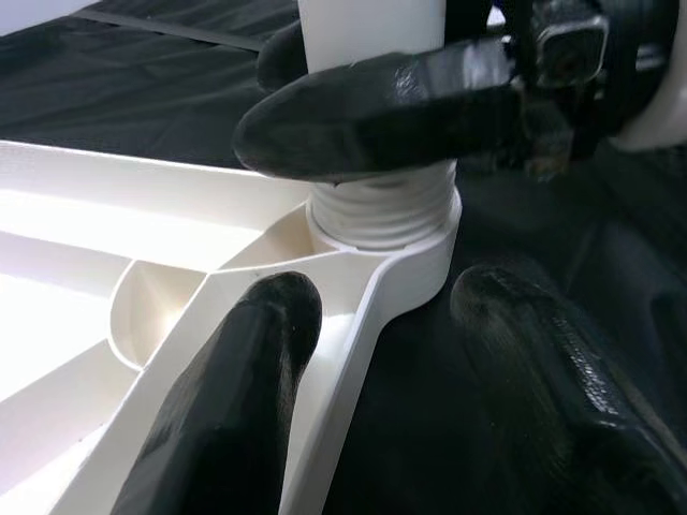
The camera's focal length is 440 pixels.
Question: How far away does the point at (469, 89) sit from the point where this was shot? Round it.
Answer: 9 centimetres

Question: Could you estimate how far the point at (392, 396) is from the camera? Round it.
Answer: 16 centimetres

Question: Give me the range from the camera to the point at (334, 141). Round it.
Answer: 10 centimetres

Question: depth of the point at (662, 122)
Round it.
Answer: 10 centimetres

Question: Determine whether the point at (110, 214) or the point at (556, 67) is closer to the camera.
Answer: the point at (556, 67)

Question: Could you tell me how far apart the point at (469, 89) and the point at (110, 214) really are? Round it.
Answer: 20 centimetres

